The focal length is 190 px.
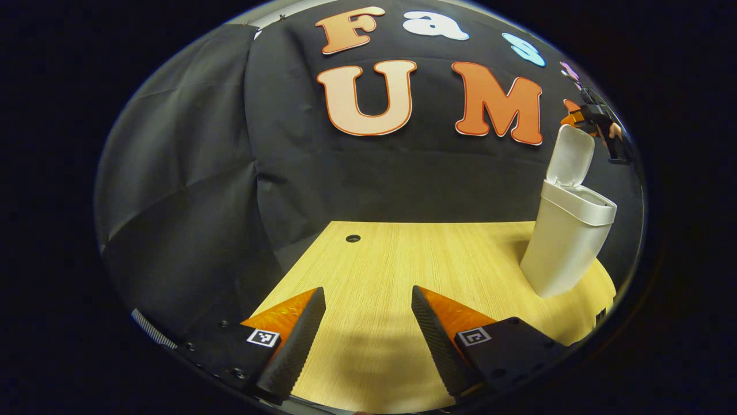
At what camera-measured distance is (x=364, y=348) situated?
0.259 metres

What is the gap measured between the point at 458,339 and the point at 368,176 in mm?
639

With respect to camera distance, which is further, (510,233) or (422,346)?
(510,233)

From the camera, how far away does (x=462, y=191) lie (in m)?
0.616

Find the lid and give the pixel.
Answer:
[570, 155]

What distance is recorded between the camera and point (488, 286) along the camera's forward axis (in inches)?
14.44

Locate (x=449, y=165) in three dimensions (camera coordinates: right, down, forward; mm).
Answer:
(285, -183, 581)

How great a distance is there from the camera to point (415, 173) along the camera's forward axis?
24.41 inches

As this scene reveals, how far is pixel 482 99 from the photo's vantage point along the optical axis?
425mm

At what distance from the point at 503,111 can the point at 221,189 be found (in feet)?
3.148

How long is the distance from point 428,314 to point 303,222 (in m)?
0.688

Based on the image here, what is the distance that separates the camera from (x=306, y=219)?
722 mm

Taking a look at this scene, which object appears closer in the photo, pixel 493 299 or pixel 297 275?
pixel 493 299

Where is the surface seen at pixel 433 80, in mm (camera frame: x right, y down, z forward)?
(216, -495, 433)

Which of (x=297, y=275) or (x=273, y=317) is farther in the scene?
(x=297, y=275)

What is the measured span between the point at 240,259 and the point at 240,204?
0.200 metres

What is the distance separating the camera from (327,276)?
18.64 inches

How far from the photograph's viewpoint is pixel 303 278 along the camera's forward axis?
1.515ft
